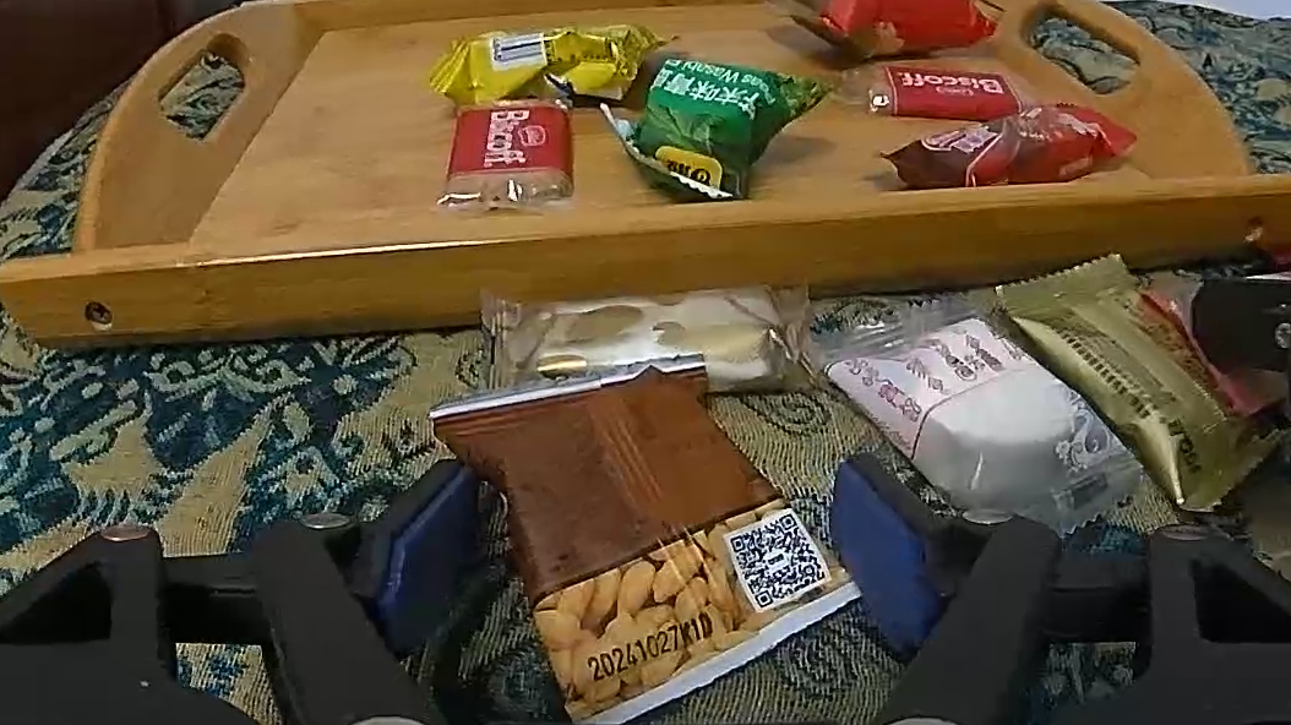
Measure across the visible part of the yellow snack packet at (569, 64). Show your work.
True size ≈ 7.0 cm
Edge pixels: (433, 69), (643, 62)
Size in the image = sqrt((643 - 433)^2 + (69 - 62)^2) = 210 px
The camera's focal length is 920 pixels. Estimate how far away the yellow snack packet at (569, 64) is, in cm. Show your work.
Depth = focal length * true size / size in the image = 920 * 7.0 / 210 = 30.7 cm
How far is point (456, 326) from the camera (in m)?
0.212
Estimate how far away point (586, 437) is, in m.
0.152
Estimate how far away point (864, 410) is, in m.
0.175
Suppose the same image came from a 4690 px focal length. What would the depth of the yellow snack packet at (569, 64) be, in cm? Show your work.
Depth = focal length * true size / size in the image = 4690 * 7.0 / 210 = 156.3 cm
